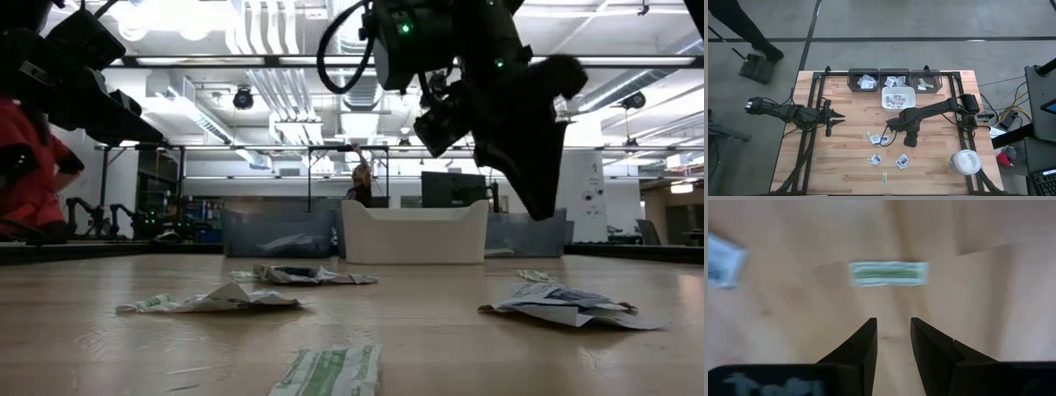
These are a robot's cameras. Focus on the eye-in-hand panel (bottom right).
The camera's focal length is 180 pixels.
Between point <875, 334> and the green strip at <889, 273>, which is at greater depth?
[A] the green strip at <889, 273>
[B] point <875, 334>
[A]
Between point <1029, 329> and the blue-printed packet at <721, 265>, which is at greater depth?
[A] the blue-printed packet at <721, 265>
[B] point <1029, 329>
[B]
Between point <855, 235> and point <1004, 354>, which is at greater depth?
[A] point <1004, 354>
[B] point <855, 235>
[A]
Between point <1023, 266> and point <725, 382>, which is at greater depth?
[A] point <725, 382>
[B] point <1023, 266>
[B]
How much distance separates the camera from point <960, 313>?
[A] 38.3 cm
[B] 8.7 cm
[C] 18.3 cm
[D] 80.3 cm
[C]
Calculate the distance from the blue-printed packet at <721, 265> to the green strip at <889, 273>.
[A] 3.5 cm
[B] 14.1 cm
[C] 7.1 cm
[B]
